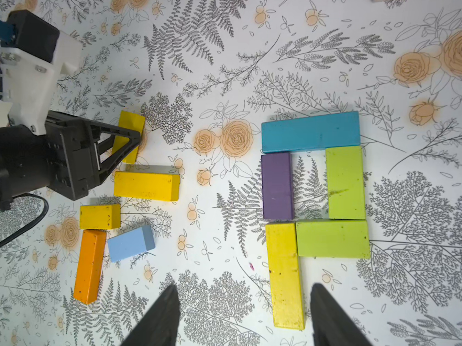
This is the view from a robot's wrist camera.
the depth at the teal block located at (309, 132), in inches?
Estimated at 8.6 inches.
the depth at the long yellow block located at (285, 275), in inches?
Estimated at 8.6 inches.
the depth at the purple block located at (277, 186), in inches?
Estimated at 9.0 inches.
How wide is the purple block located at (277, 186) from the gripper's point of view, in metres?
Something like 0.030 metres.
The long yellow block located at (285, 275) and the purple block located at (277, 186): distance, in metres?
Roughly 0.079 metres in a straight line.
